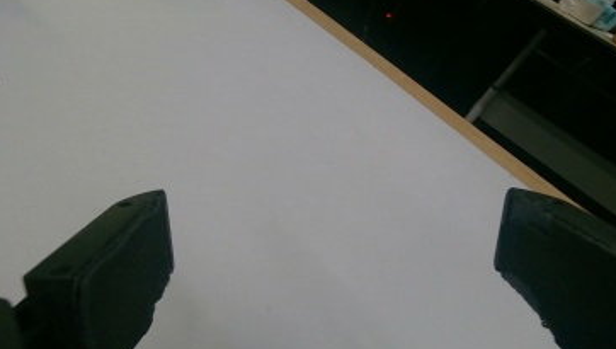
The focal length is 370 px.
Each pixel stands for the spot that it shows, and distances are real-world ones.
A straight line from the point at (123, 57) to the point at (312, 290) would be 22.6 cm long.
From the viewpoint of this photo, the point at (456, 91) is 167.4 cm away.
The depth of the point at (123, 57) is 28.3 cm.
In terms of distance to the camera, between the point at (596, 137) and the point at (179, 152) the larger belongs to the point at (596, 137).
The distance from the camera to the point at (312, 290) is 20.2 cm.
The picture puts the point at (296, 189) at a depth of 25.2 cm.
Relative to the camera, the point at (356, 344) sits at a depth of 18.9 cm.
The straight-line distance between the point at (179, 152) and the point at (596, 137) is 163.3 cm.
